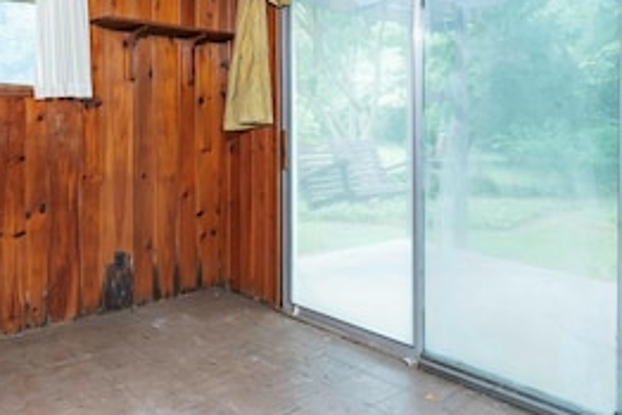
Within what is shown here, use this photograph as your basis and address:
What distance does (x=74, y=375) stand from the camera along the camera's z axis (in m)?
2.69

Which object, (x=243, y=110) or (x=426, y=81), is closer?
(x=426, y=81)

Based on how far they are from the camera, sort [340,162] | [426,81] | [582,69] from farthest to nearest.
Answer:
[340,162], [426,81], [582,69]

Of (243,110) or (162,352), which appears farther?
(243,110)

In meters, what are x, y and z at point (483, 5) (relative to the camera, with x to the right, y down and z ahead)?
(0.76, -0.93, 2.59)

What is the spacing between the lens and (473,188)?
273cm

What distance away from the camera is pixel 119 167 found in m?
3.46

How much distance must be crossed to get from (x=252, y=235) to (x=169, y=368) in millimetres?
1264

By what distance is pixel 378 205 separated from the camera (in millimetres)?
3179

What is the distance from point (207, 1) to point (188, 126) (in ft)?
2.93

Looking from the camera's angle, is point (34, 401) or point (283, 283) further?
point (283, 283)

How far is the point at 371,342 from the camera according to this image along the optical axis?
10.6ft

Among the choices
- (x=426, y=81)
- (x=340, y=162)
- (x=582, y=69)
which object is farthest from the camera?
(x=340, y=162)

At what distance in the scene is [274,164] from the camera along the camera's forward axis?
369 centimetres

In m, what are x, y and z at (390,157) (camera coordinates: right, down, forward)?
(0.40, -0.29, 3.09)

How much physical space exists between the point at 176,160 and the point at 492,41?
83.7 inches

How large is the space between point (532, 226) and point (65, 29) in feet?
8.52

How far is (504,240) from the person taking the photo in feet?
8.75

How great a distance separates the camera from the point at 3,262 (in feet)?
9.92

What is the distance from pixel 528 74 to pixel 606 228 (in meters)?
0.69

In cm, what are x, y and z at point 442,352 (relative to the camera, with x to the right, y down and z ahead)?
(61, 68, 295)

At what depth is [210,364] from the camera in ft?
9.49

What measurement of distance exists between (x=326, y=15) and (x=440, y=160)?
1154 mm
